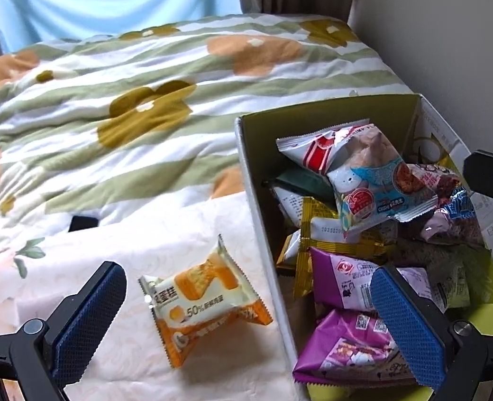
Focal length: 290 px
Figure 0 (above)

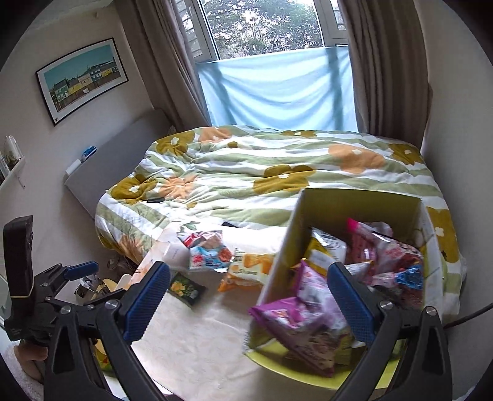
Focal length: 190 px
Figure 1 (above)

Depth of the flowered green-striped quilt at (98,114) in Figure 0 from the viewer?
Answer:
around 740 mm
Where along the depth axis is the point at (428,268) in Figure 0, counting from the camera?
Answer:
around 239 mm
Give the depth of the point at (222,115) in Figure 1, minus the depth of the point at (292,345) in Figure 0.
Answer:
1407 mm
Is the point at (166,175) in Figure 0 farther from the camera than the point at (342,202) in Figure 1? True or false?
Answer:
true
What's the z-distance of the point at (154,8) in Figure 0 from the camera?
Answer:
around 1145 mm
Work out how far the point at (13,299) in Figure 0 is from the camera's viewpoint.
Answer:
around 300 mm
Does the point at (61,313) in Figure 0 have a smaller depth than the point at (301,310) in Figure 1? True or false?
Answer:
true
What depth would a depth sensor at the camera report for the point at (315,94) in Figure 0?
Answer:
around 789 mm
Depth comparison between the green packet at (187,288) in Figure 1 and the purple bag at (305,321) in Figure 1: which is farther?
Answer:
the green packet
